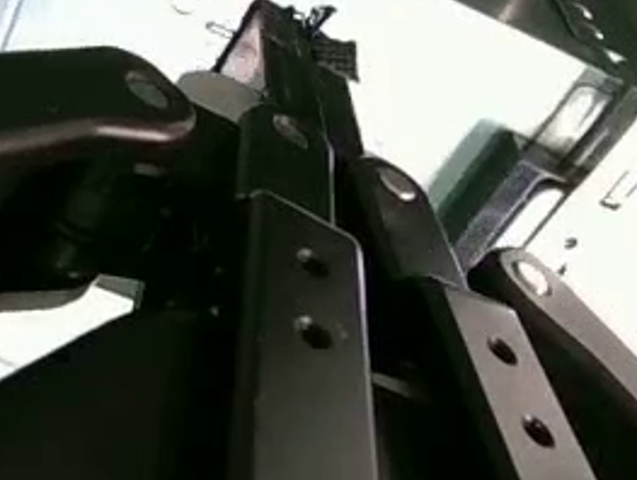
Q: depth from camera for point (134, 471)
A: 7.3 cm from the camera.
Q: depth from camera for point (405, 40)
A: 21.2 cm from the camera.
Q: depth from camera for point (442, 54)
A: 21.5 cm from the camera.
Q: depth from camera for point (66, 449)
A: 7.1 cm from the camera.
